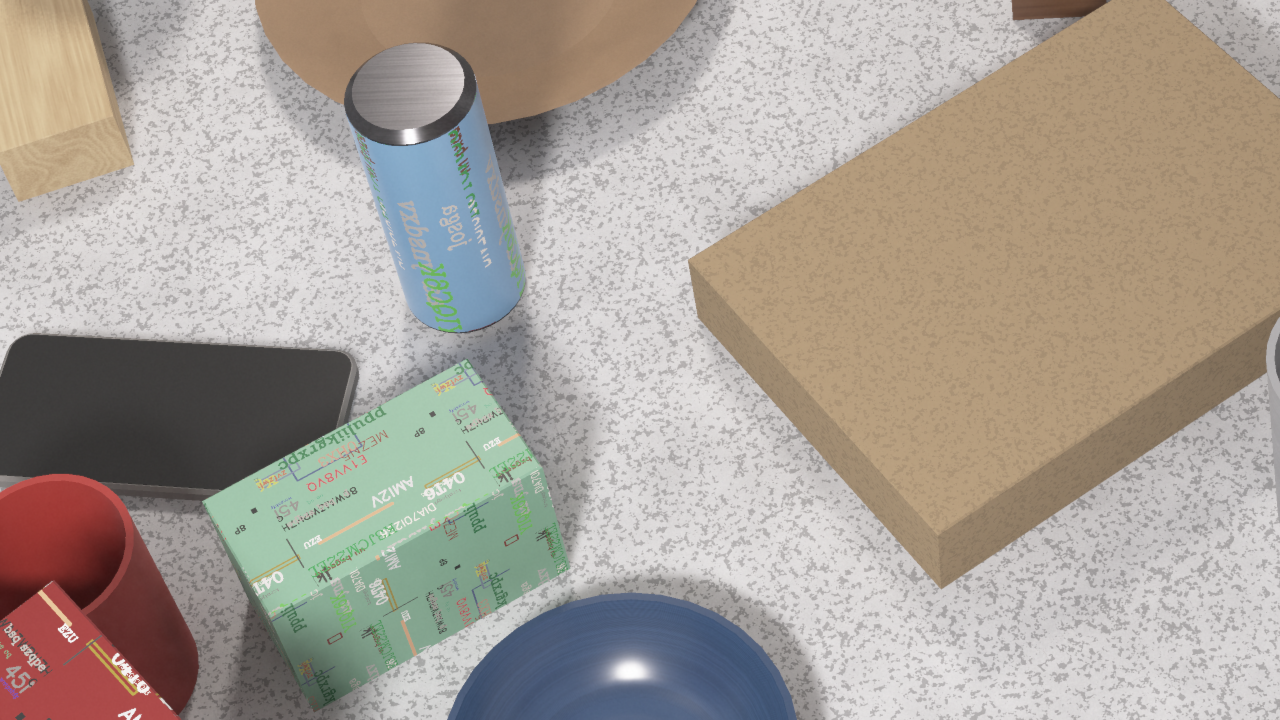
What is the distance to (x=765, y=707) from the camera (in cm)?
101.0

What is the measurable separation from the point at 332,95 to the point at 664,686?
13.15 inches

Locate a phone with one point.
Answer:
[163,410]

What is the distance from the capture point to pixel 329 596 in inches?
39.57

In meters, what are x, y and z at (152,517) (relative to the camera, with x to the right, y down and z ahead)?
(-0.202, 0.065, 1.119)

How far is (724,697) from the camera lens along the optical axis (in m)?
1.025

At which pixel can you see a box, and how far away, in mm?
(391, 533), 1009 mm

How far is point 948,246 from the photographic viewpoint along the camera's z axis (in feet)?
3.600

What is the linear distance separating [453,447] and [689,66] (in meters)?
0.276

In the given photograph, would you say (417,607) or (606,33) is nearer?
(417,607)

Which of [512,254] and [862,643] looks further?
[512,254]

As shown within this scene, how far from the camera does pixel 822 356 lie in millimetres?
1073

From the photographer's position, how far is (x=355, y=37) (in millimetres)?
1253

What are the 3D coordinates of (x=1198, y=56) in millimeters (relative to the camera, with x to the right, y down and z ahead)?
(236, -128, 1139)

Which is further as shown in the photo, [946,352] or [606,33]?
[606,33]

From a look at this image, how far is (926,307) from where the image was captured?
3.546 ft

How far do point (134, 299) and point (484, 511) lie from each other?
25.0cm

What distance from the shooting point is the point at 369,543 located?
1007mm

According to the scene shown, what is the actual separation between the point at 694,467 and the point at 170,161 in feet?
0.992
